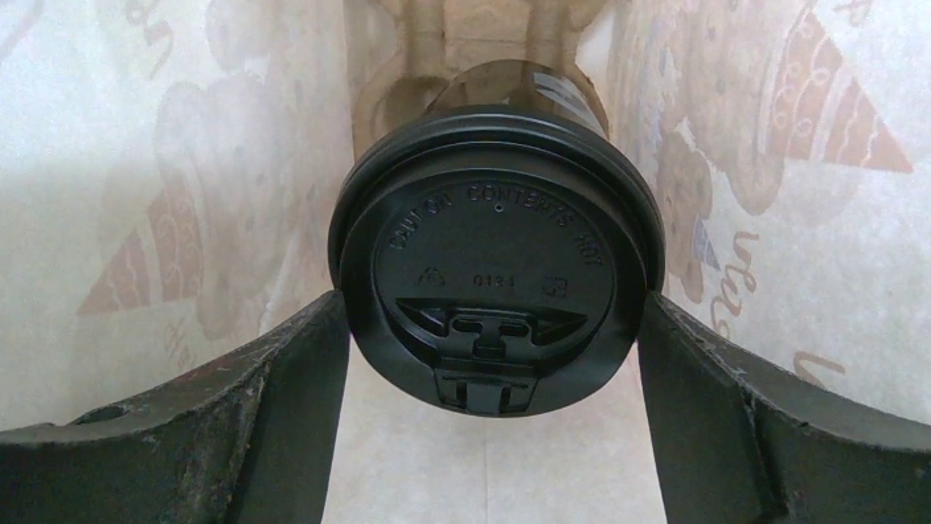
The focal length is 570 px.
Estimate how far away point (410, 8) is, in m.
0.234
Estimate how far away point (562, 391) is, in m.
0.147
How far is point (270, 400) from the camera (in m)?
0.091
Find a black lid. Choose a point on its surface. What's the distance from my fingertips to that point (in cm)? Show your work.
Where the fingertips would meet: at (496, 302), depth ≈ 14.9 cm
Black lid: at (497, 229), depth ≈ 13.3 cm
Ahead = object depth - fingertip depth = 13.3 - 14.9 = -1.6 cm
Right of the fingertips ≈ 0.1 cm
Down from the fingertips ≈ -1.9 cm
Total distance = sqrt(ahead^2 + right^2 + down^2) = sqrt((-1.6)^2 + 0.1^2 + (-1.9)^2) = 2.5 cm
